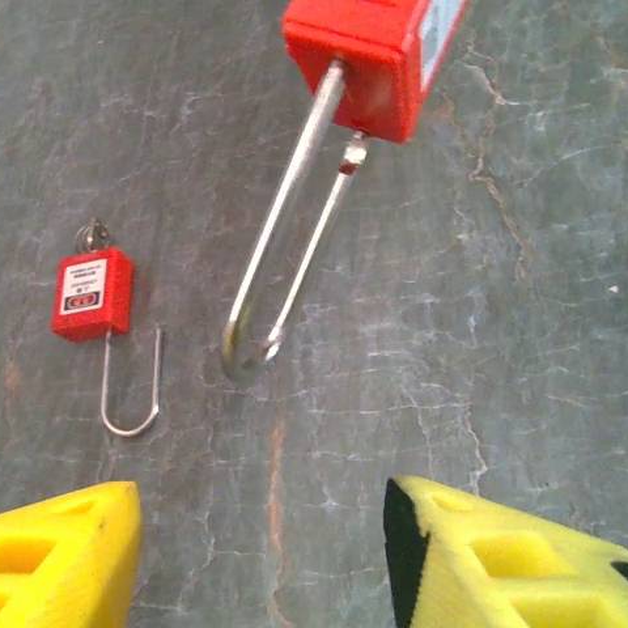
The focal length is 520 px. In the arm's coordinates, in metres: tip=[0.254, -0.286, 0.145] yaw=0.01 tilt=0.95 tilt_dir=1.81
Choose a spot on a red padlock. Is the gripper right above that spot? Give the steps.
Red padlock: at (360, 54)
Going straight down, the gripper lands at: (361, 539)
Offset right in the picture ≈ 0.031 m
Offset up in the picture ≈ 0.061 m
Picture right, in the arm's axes = (cos(yaw), sin(yaw)) = (cos(0.01), sin(0.01)) = (1.000, 0.010)
Picture up, in the arm's axes = (-sin(yaw), cos(yaw)) = (-0.010, 1.000)
Move = offset right × picture right + offset up × picture up = 0.031 × (1.000, 0.010) + 0.061 × (-0.010, 1.000) = (0.030, 0.061) m
Goal = tip + move = (0.254, -0.286) + (0.030, 0.061) = (0.284, -0.225) m
Distance to move = √(0.030² + 0.061²) = 0.068 m
Lined up (within 0.02 m)? 0.068 ≥ 0.02, so no
